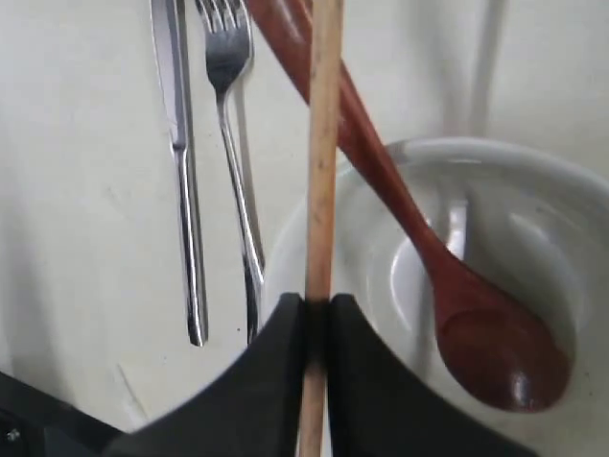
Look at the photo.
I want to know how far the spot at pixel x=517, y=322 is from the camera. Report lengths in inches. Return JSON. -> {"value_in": 6.1}
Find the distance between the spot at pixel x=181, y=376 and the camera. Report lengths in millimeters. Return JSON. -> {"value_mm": 289}
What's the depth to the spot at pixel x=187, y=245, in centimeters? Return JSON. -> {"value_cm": 25.2}
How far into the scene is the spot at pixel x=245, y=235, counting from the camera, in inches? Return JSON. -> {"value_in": 9.1}
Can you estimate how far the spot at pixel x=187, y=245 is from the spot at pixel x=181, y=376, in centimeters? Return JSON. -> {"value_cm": 8.9}
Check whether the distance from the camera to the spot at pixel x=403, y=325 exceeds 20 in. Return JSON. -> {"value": false}
